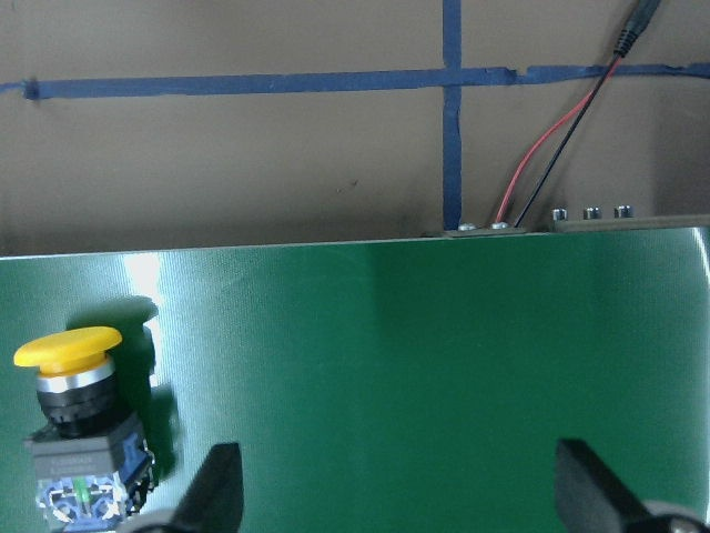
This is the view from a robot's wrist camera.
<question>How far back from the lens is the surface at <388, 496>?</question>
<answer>~23 cm</answer>
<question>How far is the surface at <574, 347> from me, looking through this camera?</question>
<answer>~23 cm</answer>
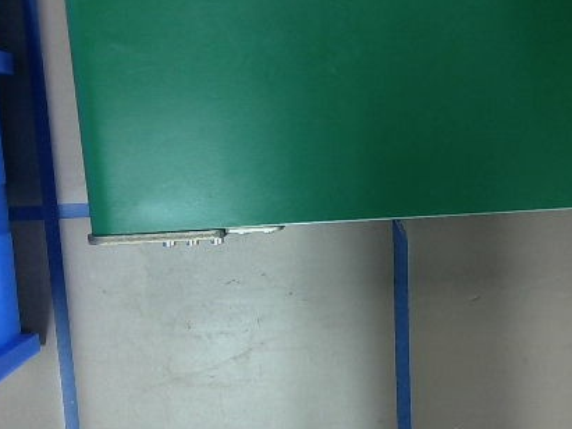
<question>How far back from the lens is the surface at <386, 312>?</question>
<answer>~45 cm</answer>
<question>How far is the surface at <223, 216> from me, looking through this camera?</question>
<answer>~38 cm</answer>
